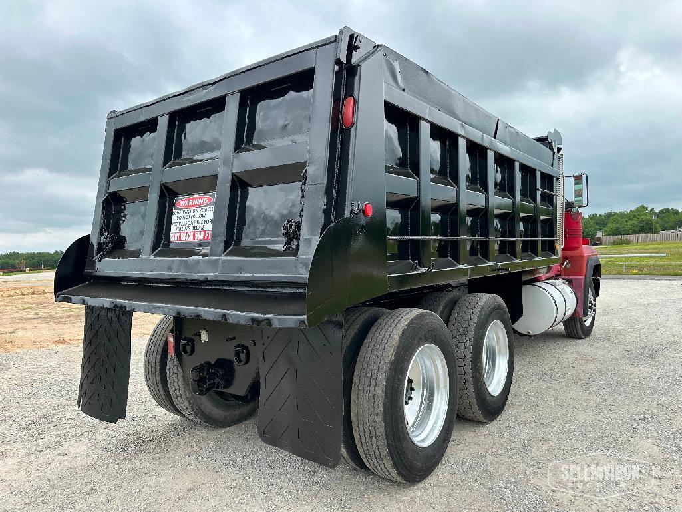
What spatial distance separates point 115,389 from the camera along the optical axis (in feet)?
11.7

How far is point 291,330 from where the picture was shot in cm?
267

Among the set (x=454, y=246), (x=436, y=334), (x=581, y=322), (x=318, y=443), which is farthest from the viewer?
(x=581, y=322)

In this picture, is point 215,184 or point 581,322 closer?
point 215,184

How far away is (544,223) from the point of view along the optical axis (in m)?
6.09

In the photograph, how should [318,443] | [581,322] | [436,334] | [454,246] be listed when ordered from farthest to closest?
[581,322], [454,246], [436,334], [318,443]

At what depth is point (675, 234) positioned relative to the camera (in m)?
68.0

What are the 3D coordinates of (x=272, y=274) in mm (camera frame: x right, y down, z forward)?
(-409, 111, 2668)

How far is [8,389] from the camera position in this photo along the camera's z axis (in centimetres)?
501

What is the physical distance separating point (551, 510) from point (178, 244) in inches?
117

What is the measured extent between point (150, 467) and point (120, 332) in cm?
109

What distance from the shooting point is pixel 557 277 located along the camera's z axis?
717cm

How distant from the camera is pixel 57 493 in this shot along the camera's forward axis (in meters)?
2.83

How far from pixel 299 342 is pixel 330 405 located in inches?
15.5

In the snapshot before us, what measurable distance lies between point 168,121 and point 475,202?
106 inches

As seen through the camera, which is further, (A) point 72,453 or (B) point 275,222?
(A) point 72,453

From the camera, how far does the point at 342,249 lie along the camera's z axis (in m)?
2.40

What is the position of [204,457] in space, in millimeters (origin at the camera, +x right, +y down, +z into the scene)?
(-1003, 1478, 3285)

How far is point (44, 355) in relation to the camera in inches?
263

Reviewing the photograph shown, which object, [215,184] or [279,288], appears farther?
[215,184]

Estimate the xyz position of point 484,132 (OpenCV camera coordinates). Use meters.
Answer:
(1.37, -1.18, 4.27)

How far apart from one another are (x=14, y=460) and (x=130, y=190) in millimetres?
2181

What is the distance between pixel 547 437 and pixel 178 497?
275 cm
